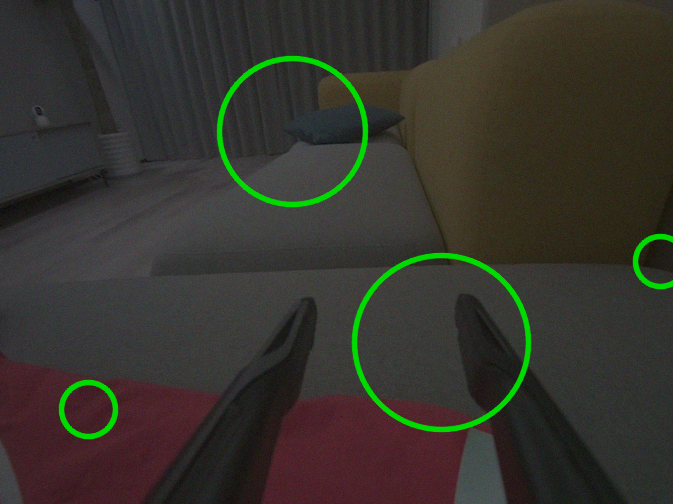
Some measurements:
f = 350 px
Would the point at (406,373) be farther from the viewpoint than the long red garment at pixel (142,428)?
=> yes
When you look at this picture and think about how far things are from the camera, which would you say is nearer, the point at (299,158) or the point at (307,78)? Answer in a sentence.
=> Measured from the camera, the closer of the point at (299,158) and the point at (307,78) is the point at (299,158).
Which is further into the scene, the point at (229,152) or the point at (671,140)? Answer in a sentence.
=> Comparing the point at (671,140) and the point at (229,152), the more distant object is the point at (229,152).
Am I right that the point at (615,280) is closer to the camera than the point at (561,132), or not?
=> yes
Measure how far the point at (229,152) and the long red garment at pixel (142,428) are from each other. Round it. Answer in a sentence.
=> From the point at (229,152) to the long red garment at pixel (142,428) it is 403 cm.
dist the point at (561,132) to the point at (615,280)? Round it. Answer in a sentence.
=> Going straight from the point at (561,132) to the point at (615,280) covers 21 cm.
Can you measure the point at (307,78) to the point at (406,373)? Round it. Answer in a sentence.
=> From the point at (307,78) to the point at (406,373) it is 375 cm.
